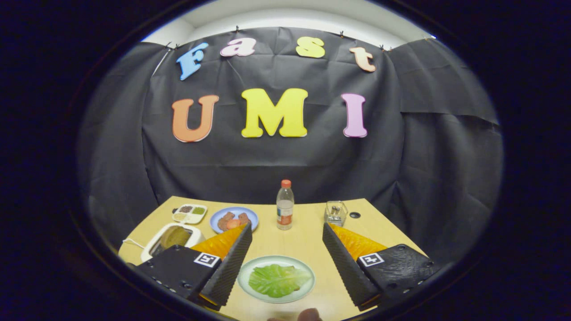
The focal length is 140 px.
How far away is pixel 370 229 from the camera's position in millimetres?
457

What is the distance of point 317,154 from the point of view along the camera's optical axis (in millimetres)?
796

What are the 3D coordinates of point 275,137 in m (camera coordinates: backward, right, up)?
(-0.763, -0.080, 0.163)

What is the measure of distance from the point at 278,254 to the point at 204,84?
104.9 cm

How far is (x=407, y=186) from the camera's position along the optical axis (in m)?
0.739

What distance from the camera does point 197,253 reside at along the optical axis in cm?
6.3

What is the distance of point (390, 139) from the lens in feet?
2.584

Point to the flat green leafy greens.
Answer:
[279,280]

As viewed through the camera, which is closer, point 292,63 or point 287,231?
point 287,231

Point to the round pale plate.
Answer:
(250, 267)

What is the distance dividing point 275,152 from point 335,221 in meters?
0.500

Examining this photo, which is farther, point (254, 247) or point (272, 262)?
point (254, 247)

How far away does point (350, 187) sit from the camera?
34.55 inches

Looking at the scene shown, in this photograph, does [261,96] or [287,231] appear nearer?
[287,231]

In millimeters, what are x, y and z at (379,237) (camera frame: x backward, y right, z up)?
(-398, 348, -328)

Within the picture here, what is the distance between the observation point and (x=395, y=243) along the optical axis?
13.21 inches

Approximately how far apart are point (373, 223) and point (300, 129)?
25.80 inches

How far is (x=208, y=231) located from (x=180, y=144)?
1.981 ft

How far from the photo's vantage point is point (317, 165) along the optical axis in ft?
2.662
